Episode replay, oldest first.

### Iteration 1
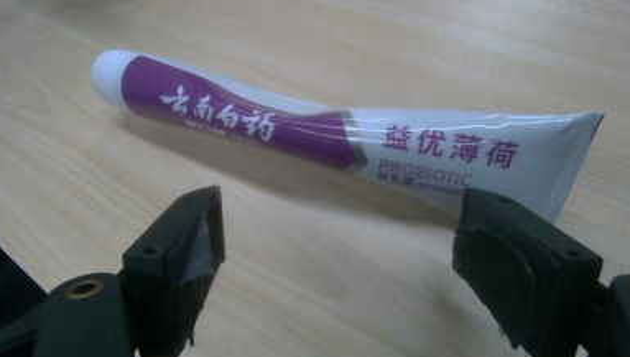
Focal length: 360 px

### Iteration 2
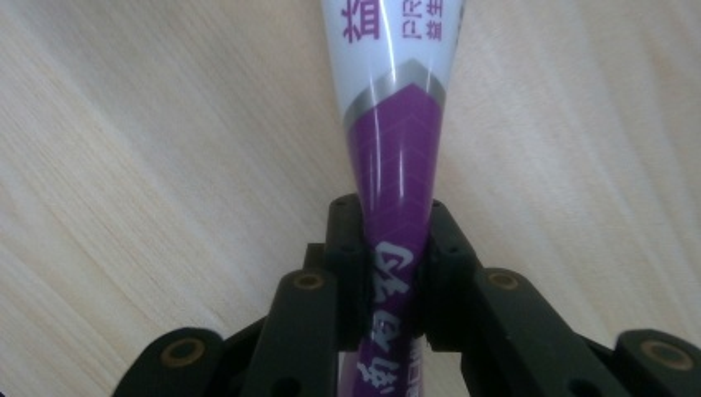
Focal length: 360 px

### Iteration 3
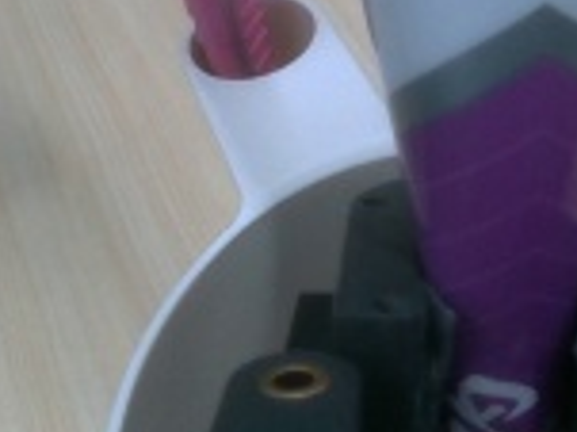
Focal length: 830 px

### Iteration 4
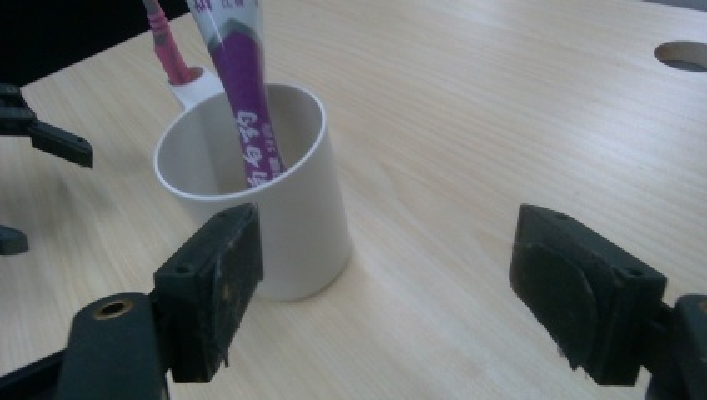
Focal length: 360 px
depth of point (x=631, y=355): 6.8cm
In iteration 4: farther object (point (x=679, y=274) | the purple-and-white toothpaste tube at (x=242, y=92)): point (x=679, y=274)
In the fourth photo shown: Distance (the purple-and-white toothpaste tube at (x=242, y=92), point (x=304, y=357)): 13.3cm
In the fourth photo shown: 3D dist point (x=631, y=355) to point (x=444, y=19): 40.9cm
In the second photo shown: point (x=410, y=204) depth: 7.3cm
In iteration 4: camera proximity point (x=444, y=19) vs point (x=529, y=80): point (x=529, y=80)
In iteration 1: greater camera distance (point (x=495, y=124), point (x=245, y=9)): point (x=245, y=9)
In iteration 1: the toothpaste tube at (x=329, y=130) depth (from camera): 12.0cm
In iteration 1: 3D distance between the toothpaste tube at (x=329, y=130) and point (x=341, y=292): 5.7cm
